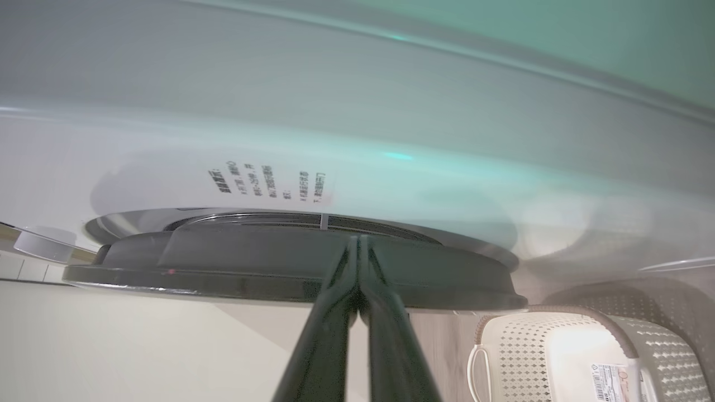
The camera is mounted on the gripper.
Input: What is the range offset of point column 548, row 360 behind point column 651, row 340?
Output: 25 centimeters
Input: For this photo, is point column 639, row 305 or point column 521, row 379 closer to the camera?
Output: point column 639, row 305
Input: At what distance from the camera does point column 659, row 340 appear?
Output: 30 centimeters
